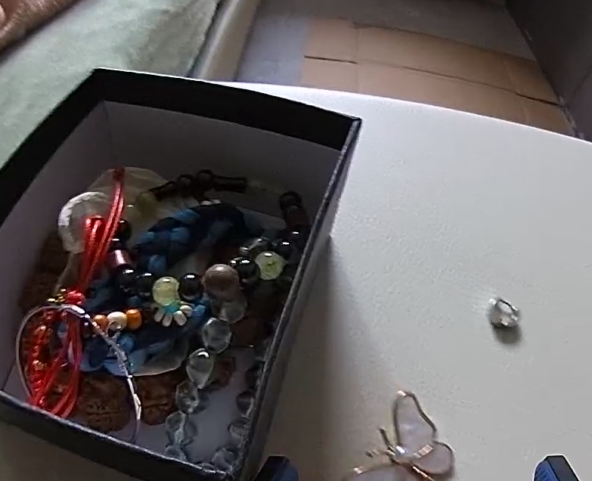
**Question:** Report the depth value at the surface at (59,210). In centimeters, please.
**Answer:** 15 cm or so.

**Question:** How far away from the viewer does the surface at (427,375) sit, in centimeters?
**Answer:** The depth is 16 cm.

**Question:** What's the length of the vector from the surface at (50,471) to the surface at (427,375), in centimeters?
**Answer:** That's roughly 14 cm.

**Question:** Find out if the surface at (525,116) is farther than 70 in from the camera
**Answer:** nope

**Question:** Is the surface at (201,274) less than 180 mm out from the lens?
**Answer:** yep

